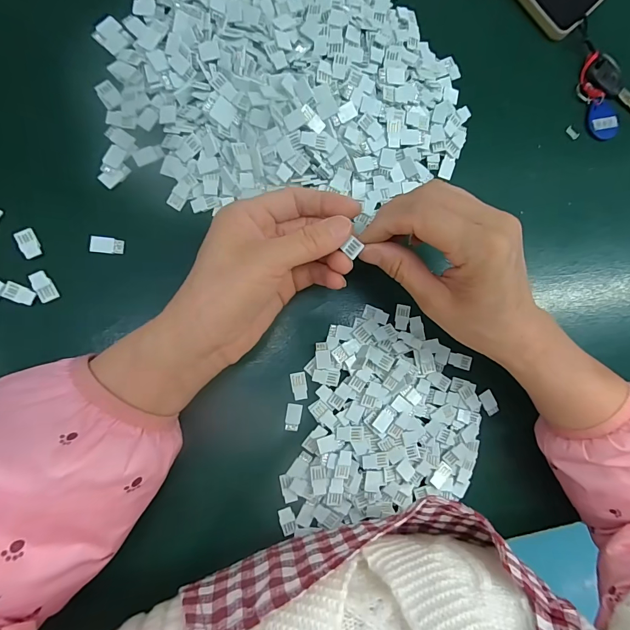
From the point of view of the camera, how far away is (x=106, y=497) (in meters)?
0.21

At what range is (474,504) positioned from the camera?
0.32 metres

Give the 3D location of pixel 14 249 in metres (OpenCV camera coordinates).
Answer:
(-0.205, -0.046, 0.290)

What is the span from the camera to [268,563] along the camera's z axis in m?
0.24

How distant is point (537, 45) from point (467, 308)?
11.79 inches

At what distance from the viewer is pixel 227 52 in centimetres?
28.8

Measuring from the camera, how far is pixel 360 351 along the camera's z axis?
0.948ft

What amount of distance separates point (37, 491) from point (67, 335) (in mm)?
131

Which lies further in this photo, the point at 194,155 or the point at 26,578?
the point at 194,155

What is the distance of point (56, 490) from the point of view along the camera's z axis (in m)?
0.20

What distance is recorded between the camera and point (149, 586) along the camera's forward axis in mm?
302

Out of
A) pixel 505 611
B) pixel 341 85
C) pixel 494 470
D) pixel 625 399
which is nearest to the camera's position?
pixel 505 611

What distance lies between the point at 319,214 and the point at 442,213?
0.09 metres

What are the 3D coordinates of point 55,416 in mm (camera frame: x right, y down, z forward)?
(-126, 51, 202)

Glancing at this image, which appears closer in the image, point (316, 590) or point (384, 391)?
point (316, 590)

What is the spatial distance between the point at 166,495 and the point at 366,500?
16.6 centimetres

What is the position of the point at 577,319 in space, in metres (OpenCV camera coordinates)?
(0.238, 0.004, 0.306)

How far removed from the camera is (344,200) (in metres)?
0.24

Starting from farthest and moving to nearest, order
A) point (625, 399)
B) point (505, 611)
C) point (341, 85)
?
point (341, 85) > point (625, 399) > point (505, 611)

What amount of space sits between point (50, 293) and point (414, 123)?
30.1 cm

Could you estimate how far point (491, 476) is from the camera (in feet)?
1.02

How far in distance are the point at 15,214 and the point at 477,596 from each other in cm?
39.6
